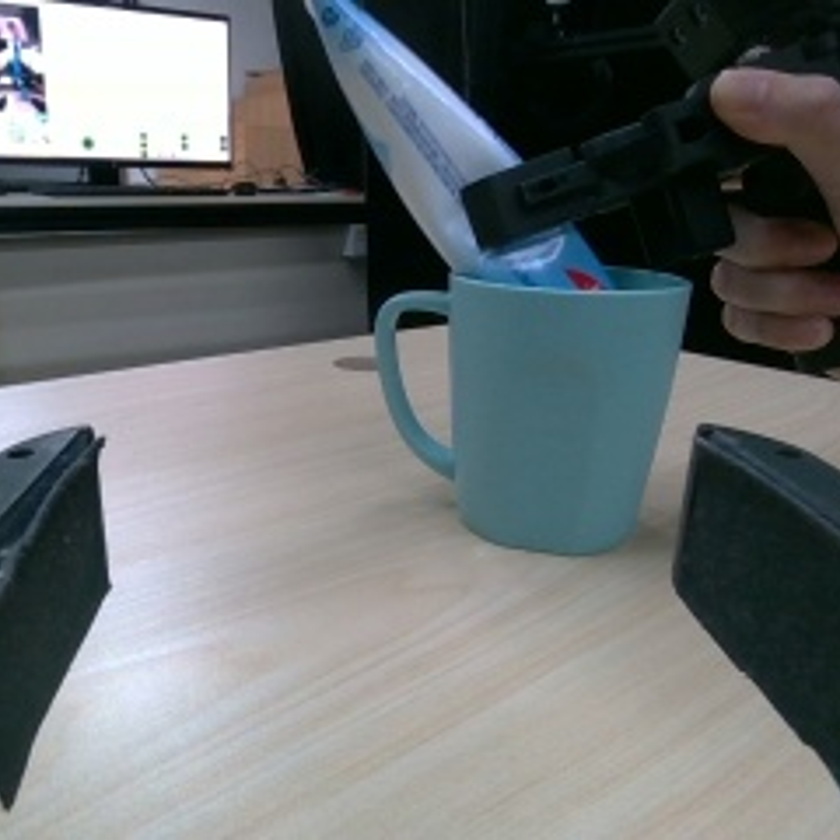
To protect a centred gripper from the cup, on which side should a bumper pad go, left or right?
right

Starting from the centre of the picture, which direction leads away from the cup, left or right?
left

